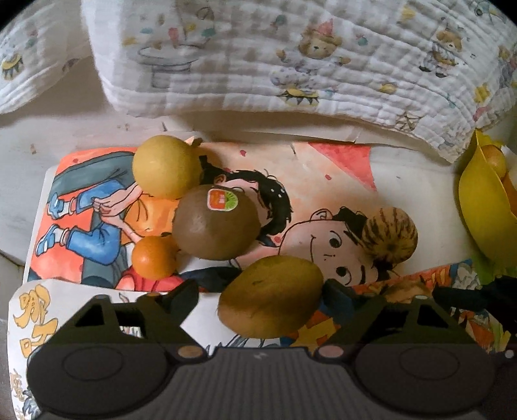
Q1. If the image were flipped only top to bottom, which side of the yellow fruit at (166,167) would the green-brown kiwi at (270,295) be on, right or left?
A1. right

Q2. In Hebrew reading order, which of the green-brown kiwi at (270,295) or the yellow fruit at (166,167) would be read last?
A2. the yellow fruit

